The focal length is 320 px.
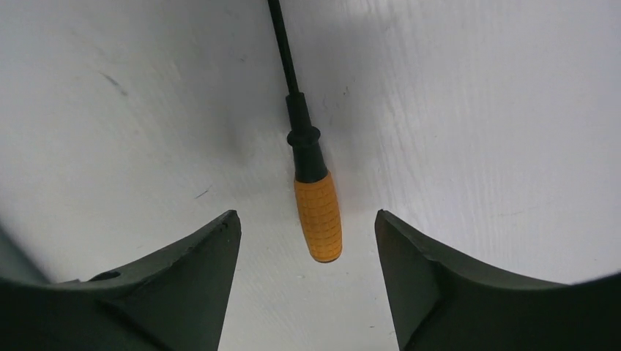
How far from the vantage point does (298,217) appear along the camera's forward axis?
0.639ft

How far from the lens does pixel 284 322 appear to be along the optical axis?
0.252 meters

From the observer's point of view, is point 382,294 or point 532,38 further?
point 382,294

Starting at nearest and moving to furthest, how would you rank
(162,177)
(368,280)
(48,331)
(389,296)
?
(48,331), (389,296), (162,177), (368,280)

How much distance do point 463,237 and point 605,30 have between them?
0.417 ft

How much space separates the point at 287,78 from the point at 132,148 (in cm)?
9.2

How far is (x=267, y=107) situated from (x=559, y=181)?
0.569 ft

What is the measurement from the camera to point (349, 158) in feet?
0.570

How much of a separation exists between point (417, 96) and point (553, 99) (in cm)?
7.0

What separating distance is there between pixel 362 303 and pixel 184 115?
182 mm

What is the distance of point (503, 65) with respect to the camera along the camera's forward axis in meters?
0.149

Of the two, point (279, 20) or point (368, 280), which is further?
point (368, 280)

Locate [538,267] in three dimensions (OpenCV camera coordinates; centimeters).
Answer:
(16.0, 6.3, 22.1)

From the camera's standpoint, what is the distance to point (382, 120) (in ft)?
0.532

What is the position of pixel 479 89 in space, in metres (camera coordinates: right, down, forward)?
(0.083, -0.044, 0.155)

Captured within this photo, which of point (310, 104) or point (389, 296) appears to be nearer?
point (389, 296)

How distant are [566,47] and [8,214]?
0.314 meters

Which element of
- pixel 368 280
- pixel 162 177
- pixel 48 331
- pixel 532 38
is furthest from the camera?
pixel 368 280

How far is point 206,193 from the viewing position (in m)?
0.185

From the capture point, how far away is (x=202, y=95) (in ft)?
0.507

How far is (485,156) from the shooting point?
17.4 centimetres

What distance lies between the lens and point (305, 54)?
0.476ft

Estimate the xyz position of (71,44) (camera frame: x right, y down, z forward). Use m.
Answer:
(-0.108, -0.061, 0.141)
